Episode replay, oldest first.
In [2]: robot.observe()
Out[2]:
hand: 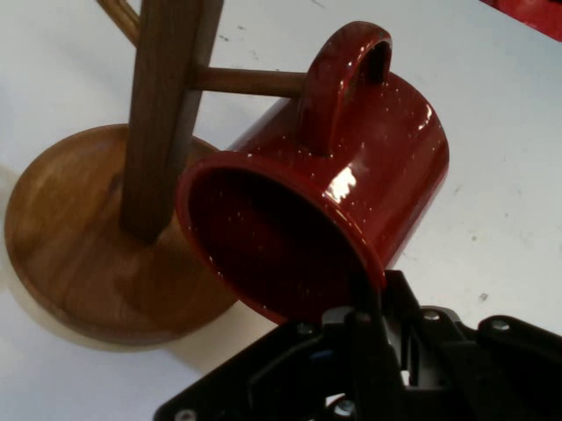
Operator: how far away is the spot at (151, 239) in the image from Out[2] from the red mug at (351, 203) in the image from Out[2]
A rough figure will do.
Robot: approx. 6 in
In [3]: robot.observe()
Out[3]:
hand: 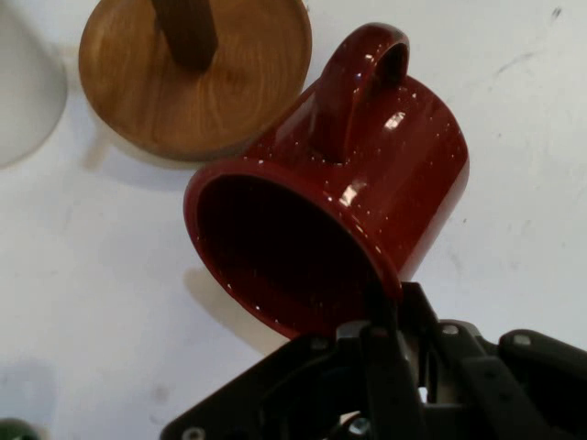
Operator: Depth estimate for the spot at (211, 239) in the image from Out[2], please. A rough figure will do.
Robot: approx. 9 in
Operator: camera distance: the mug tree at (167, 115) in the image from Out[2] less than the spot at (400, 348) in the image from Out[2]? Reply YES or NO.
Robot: NO
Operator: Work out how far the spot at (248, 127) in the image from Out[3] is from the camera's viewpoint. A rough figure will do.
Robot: approx. 13 in
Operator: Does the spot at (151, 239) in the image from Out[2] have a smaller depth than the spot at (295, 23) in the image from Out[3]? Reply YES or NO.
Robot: YES
